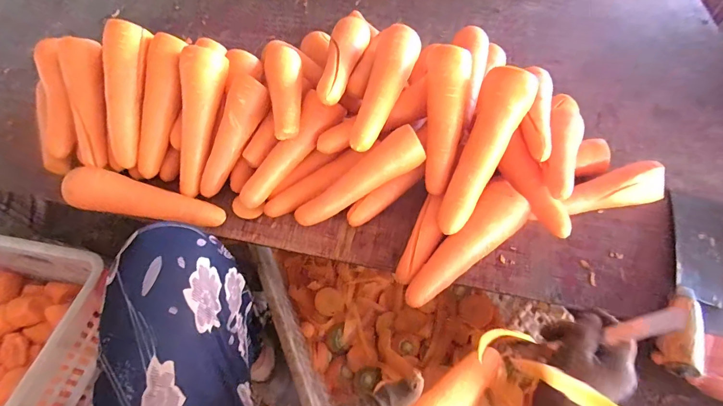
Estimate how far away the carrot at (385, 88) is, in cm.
48.2
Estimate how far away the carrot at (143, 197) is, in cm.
50.0
